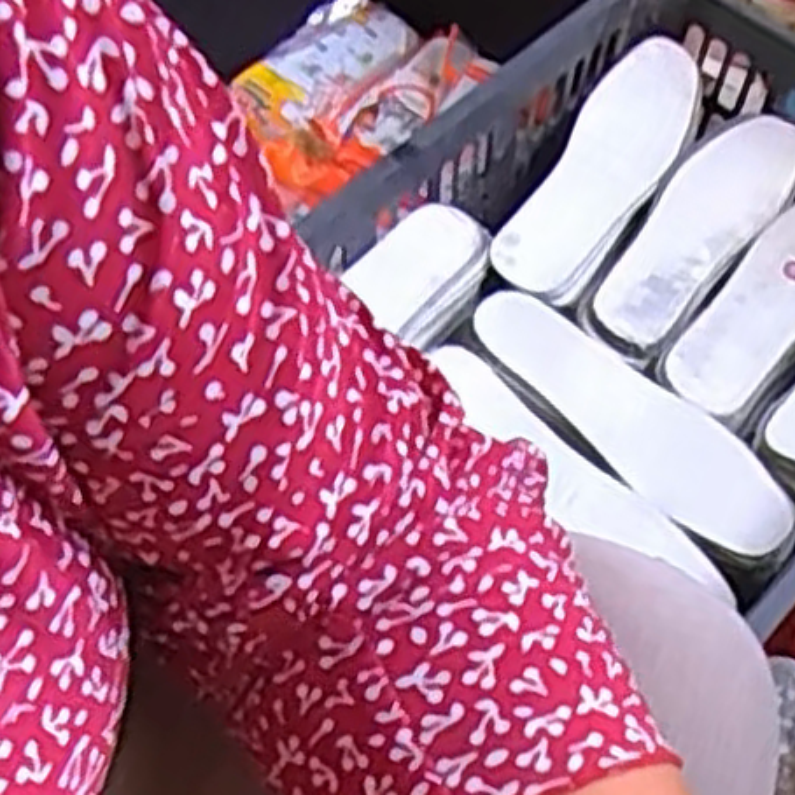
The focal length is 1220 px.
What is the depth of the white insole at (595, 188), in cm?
82.9
